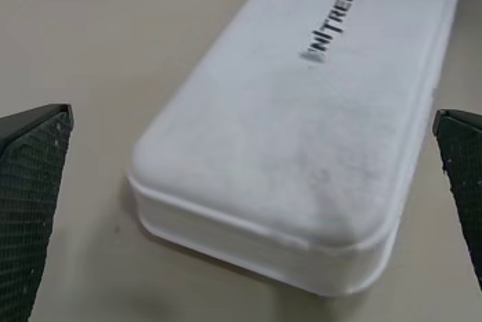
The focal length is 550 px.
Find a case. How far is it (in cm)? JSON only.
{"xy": [276, 163], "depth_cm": 16.3}
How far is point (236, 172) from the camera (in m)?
0.162
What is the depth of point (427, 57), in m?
0.202
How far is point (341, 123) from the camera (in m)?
0.174
